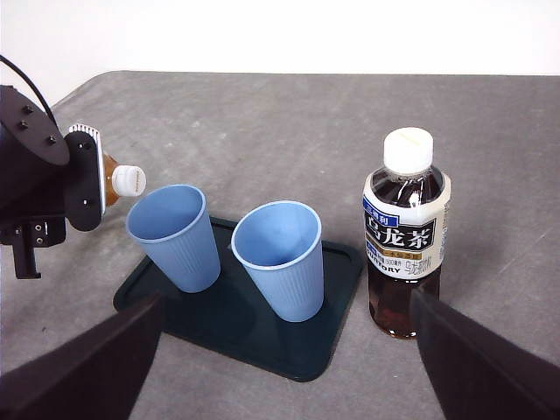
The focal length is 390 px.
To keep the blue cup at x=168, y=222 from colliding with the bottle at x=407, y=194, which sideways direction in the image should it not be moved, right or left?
Right
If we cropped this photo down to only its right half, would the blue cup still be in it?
No
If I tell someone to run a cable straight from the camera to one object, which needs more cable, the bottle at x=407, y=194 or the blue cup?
The blue cup
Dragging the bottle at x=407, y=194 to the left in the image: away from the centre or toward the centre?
Toward the centre
